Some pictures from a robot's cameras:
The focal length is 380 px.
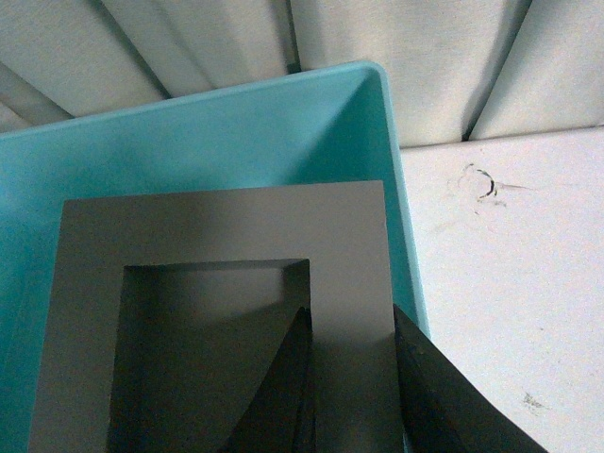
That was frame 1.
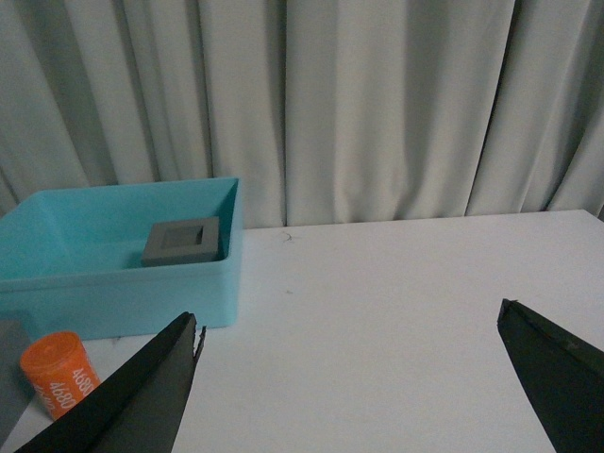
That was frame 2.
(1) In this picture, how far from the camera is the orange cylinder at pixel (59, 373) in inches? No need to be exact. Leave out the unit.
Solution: 13
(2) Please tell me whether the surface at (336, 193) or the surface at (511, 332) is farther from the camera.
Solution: surface at (336, 193)
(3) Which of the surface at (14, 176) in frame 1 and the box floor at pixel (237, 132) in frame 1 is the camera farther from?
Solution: surface at (14, 176) in frame 1
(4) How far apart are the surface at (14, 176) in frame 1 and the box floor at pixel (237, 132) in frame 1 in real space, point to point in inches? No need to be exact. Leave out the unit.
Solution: 7
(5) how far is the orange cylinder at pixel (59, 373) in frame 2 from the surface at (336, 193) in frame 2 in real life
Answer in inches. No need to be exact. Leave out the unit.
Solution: 18
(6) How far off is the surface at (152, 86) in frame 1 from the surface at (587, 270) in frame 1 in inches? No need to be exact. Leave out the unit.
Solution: 11
